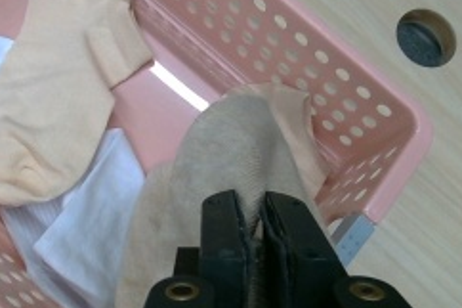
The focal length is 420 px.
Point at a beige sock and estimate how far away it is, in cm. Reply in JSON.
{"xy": [33, 138], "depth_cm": 24.6}
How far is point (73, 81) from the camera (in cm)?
26.3
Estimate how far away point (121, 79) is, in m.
0.281
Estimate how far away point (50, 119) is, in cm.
25.2
